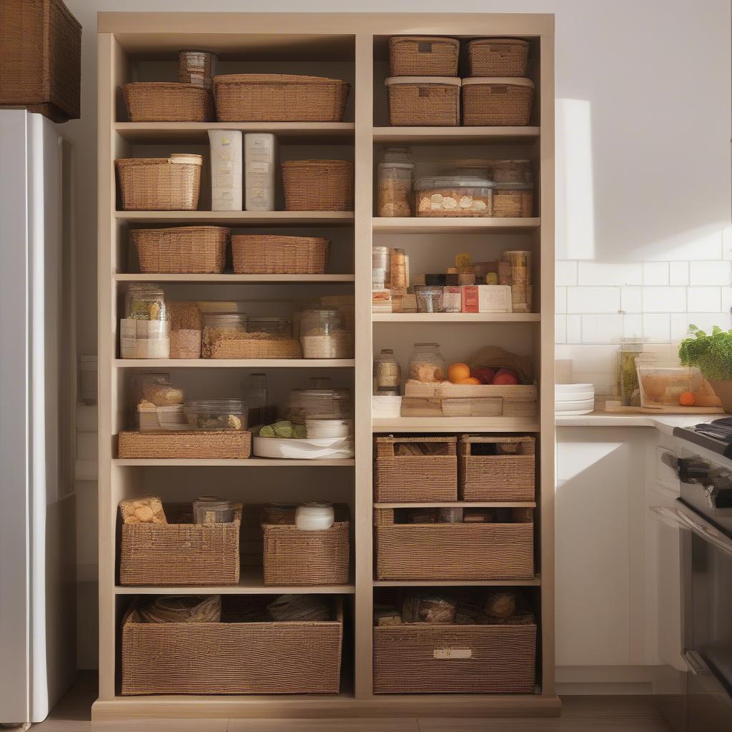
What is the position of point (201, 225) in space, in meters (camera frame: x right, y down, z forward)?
(-0.57, -0.49, 2.91)

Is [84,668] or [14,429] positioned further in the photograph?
[84,668]

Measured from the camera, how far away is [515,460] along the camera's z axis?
2824 millimetres

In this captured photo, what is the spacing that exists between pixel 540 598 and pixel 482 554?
26cm

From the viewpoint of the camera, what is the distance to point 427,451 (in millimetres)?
2865

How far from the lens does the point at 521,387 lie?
2875 millimetres

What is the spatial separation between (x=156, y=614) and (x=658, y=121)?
2.58 m

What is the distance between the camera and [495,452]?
2926 mm

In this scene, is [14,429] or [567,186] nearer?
[14,429]

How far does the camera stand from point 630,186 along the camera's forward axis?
3.21m

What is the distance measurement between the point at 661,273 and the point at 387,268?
1130mm

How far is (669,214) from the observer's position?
10.6 feet

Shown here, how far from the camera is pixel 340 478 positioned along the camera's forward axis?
10.5 feet

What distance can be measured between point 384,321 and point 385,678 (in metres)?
1.20

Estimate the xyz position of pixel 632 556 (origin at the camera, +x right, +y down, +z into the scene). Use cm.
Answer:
(91, 65, 287)

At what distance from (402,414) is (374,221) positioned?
67 centimetres

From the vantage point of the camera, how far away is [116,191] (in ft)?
9.32

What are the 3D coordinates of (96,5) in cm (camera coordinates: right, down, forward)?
(-101, -136, 316)

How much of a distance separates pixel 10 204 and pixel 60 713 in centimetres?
170

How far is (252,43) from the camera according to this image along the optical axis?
2.86 meters

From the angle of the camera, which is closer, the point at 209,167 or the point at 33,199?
the point at 33,199
